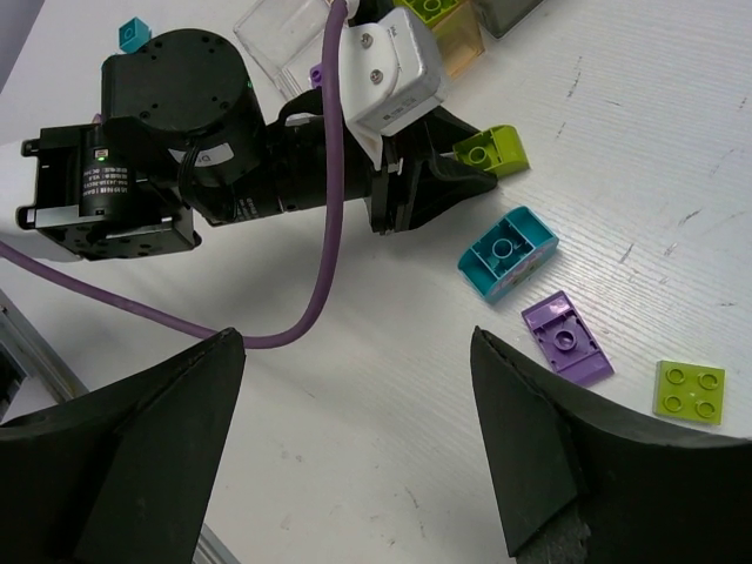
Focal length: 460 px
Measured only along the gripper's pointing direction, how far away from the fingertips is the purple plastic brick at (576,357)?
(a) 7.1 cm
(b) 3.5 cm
a
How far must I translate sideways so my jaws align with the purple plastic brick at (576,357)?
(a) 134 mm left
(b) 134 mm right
b
